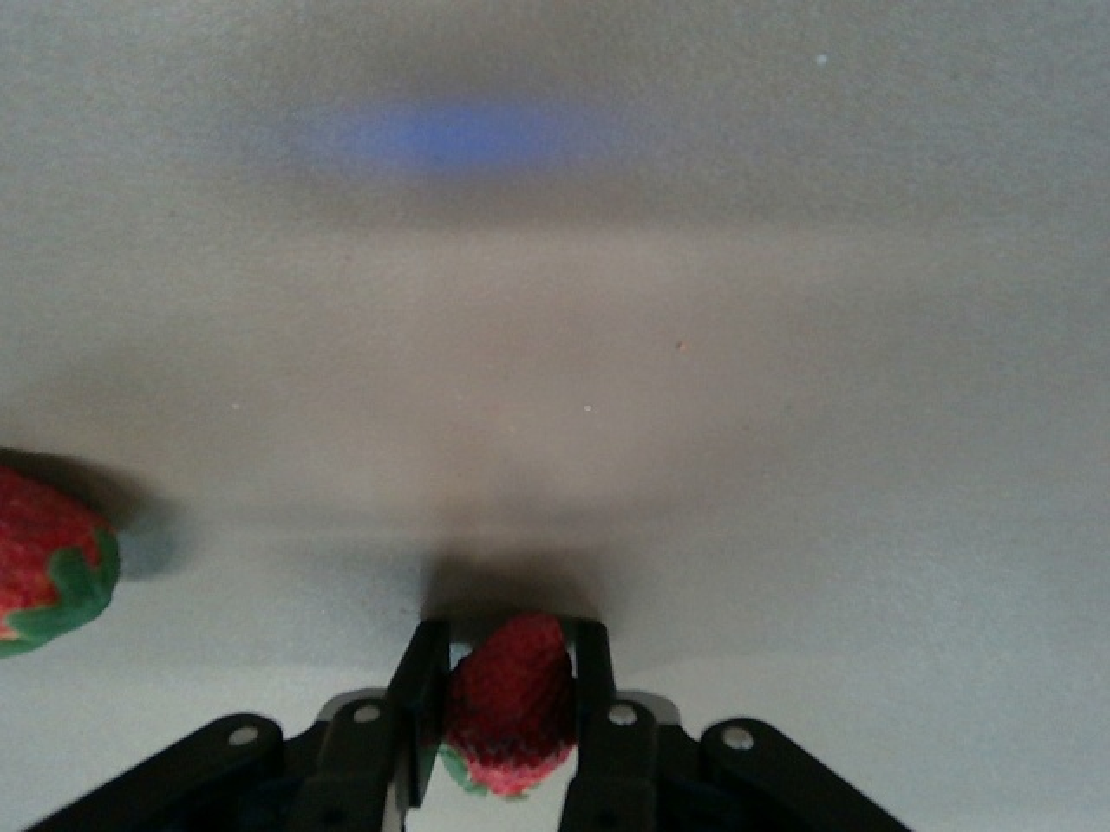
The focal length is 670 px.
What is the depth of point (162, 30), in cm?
9.2
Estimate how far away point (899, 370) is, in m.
0.123
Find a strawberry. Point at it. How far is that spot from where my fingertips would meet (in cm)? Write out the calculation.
Where the fingertips would meet: pixel (515, 662), depth ≈ 16.4 cm
Strawberry: pixel (510, 692), depth ≈ 13.5 cm
Forward = object depth − fingertip depth = 13.5 − 16.4 = -2.9 cm
Right of the fingertips ≈ 0.1 cm
Down from the fingertips ≈ -0.4 cm
Straight-line distance = √(forward² + right² + down²) = √((-2.9)² + 0.1² + (-0.4)²) = 2.9 cm
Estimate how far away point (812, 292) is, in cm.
11.4
